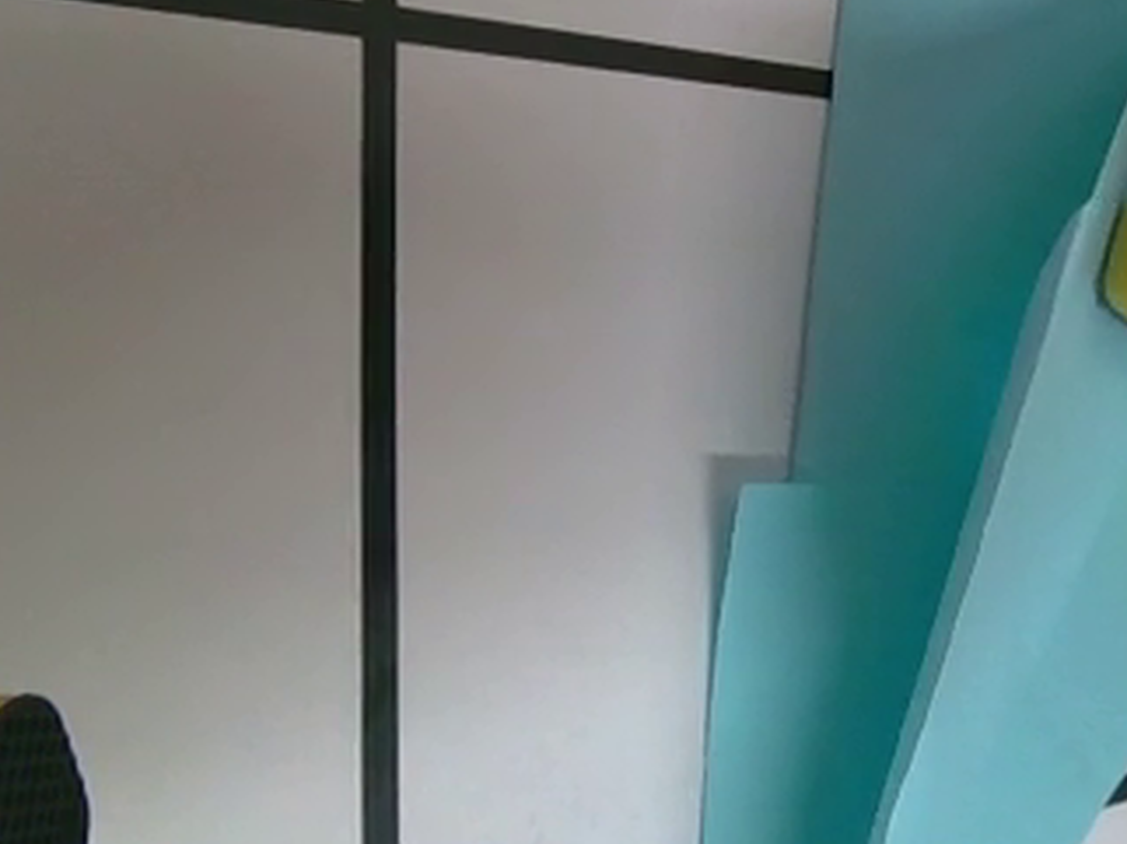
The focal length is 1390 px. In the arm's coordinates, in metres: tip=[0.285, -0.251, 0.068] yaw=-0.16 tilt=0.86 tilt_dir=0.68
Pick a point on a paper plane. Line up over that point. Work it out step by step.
Paper plane: pixel (974, 464)
Spot straight below the gripper: (383, 660)
Error right in the picture: about 0.084 m
Error up in the picture: about 0.020 m
Picture right, in the arm's axes = (cos(yaw), sin(yaw)) = (cos(-0.16), sin(-0.16)) = (0.987, -0.159)
Picture up, in the arm's axes = (-sin(yaw), cos(yaw)) = (0.159, 0.987)
Move = error right * picture right + error up * picture up = 0.084 * (0.987, -0.159) + 0.020 * (0.159, 0.987) = (0.086, 0.006) m
New position = tip + move = (0.285, -0.251) + (0.086, 0.006) = (0.371, -0.245) m
Distance to move = sqrt(0.086^2 + 0.006^2) = 0.086 m
Lined up to begin with (within 0.02 m)? 0.086 >= 0.02, so no
